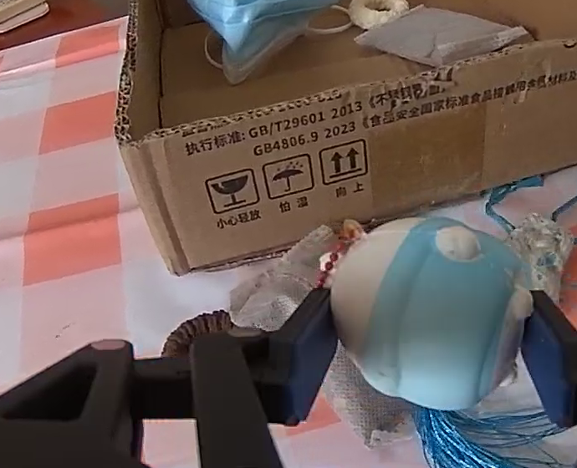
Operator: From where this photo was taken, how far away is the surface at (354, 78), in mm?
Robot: 364 mm
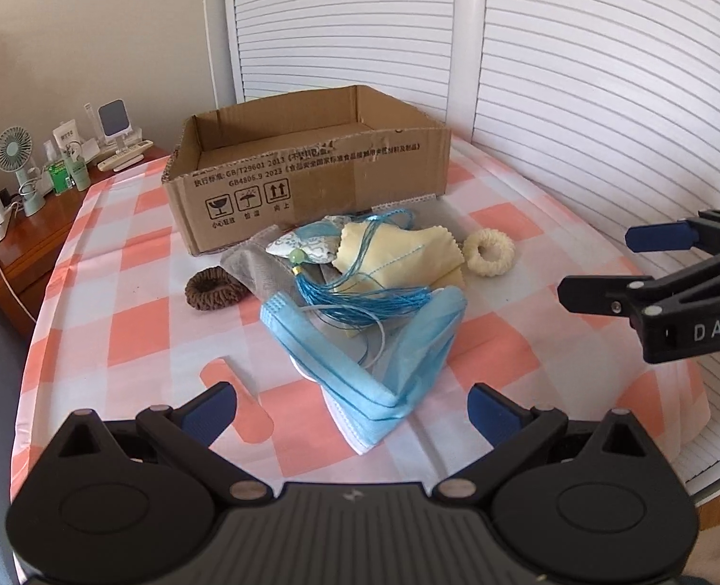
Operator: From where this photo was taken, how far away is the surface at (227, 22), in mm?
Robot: 782 mm
